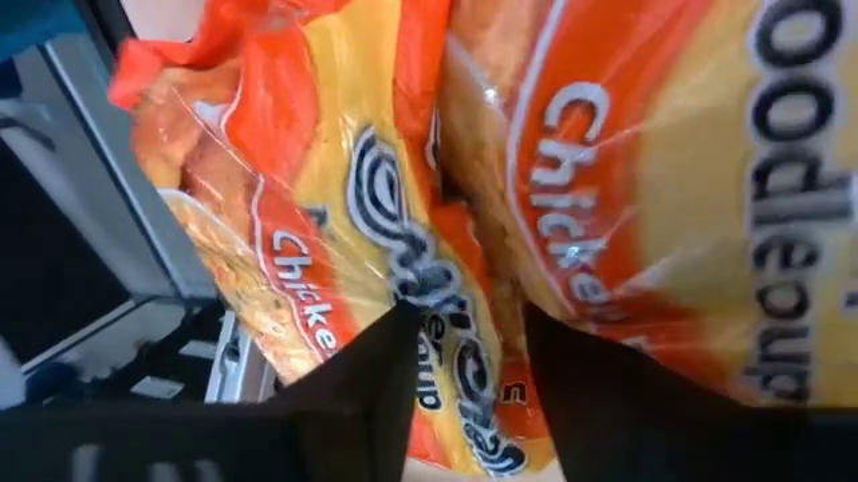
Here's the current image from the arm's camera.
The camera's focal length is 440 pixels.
The sideways correction needed to align the end effector with the overlapping orange packets at (456, 289) is 0.6 cm to the left.
In the wrist camera image, pointing straight at the overlapping orange packets at (456, 289) requires the gripper to move up.
